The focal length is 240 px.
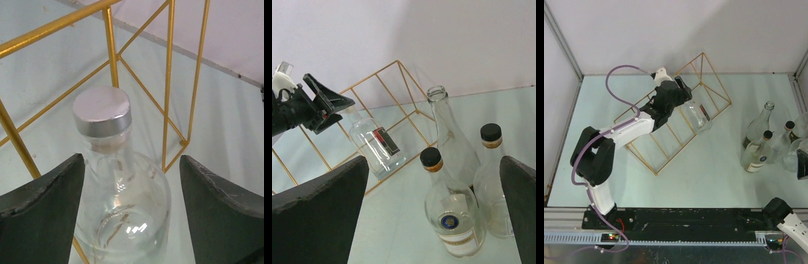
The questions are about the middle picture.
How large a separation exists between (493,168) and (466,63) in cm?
53.3

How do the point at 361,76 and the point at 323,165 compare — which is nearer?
the point at 323,165

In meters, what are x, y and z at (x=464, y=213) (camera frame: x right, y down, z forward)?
(0.093, 0.126, 0.357)

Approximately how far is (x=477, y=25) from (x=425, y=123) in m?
0.35

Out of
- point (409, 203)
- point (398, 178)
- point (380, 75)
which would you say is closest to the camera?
point (409, 203)

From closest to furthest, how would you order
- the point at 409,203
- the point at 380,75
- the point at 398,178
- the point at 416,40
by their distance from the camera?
1. the point at 409,203
2. the point at 398,178
3. the point at 416,40
4. the point at 380,75

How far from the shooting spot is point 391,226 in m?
0.56

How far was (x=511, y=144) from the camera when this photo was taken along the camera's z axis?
0.60 m

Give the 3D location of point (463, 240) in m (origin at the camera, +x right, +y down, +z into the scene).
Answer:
(0.101, 0.184, 0.391)

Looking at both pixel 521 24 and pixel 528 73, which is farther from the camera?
pixel 528 73

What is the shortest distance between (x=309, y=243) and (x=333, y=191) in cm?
2.3

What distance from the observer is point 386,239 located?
0.54 metres

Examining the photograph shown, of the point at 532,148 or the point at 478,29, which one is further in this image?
the point at 478,29

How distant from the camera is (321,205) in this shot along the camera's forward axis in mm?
95

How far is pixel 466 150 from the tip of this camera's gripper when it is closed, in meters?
0.28

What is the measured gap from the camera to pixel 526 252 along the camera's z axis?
100 millimetres

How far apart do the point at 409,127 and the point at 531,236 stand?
0.73 m

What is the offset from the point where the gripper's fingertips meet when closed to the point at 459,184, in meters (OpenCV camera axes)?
(0.070, 0.064, 0.217)

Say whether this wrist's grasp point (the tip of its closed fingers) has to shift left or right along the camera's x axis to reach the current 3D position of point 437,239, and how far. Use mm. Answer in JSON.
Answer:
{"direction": "right", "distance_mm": 52}

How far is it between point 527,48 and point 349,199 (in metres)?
0.78

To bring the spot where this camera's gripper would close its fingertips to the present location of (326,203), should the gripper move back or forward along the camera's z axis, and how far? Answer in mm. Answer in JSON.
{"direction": "back", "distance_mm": 49}

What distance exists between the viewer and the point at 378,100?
3.267ft

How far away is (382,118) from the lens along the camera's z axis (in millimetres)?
929

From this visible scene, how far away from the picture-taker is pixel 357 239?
0.56m

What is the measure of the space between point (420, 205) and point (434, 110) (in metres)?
0.29

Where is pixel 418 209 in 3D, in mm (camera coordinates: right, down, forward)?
(36, 184, 564)

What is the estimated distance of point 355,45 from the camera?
855 mm
